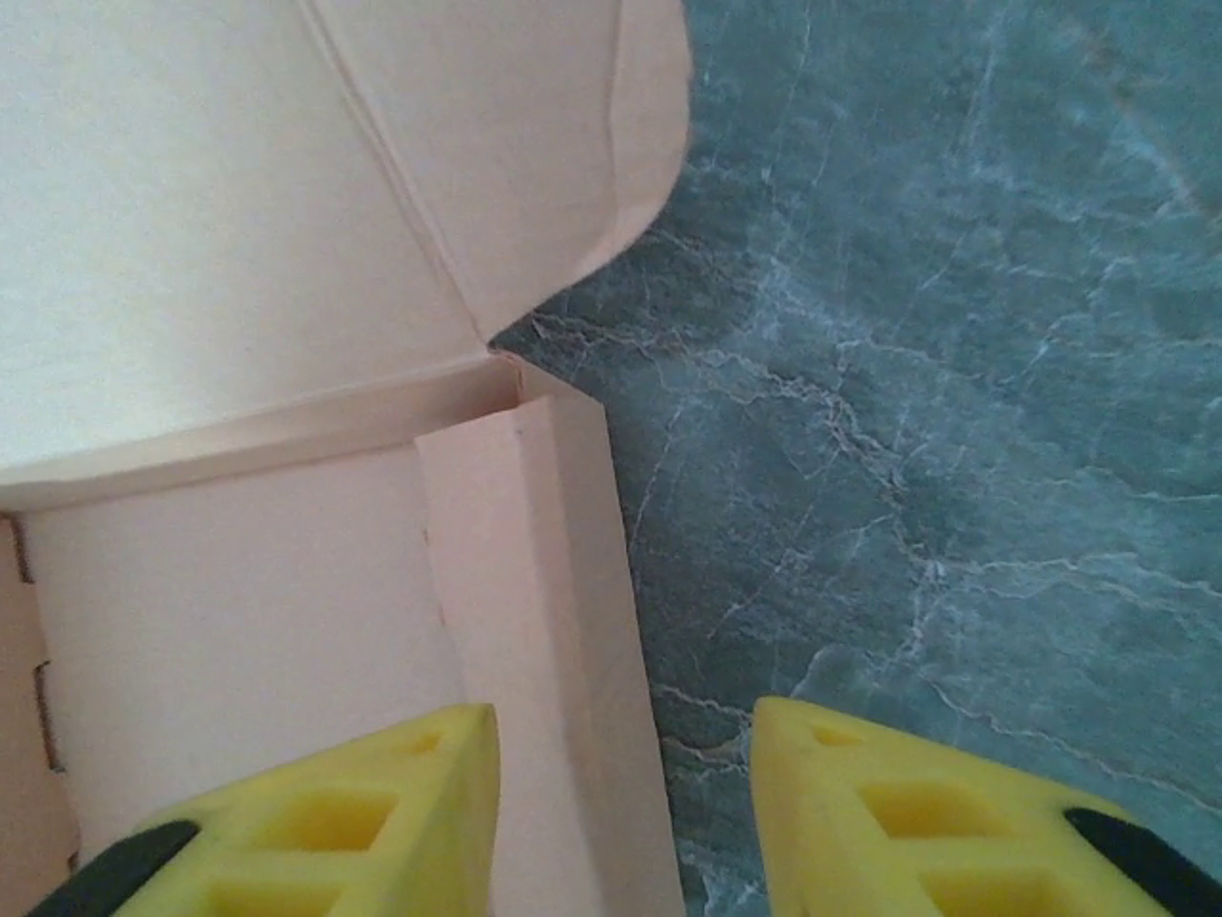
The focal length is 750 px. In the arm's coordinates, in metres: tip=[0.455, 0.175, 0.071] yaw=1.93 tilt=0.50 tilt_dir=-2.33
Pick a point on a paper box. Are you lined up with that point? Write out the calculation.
Paper box: pixel (319, 520)
Going straight down, the gripper lands at: (683, 633)
Offset right in the picture ≈ -0.075 m
Offset up in the picture ≈ 0.021 m
Picture right, in the arm's axes = (cos(yaw), sin(yaw)) = (cos(1.93), sin(1.93)) = (-0.352, 0.936)
Picture up, in the arm's axes = (-sin(yaw), cos(yaw)) = (-0.936, -0.352)
Move = offset right × picture right + offset up × picture up = -0.075 × (-0.352, 0.936) + 0.021 × (-0.936, -0.352) = (0.007, -0.078) m
New position = tip + move = (0.455, 0.175) + (0.007, -0.078) = (0.462, 0.097) m
Length of the move = √(0.007² + (-0.078)²) = 0.078 m
Lined up (within 0.02 m)? 0.078 ≥ 0.02, so no
